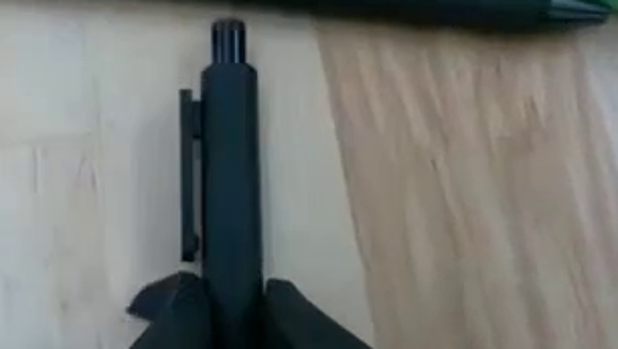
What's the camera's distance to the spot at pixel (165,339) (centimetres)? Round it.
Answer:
8 centimetres
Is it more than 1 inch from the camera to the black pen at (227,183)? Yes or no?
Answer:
Yes
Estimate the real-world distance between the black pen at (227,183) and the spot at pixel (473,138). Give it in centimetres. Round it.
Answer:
3 centimetres
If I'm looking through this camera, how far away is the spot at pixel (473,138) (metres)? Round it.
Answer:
0.09 metres
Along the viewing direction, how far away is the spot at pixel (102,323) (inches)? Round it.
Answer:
3 inches
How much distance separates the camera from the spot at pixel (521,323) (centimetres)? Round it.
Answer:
9 centimetres
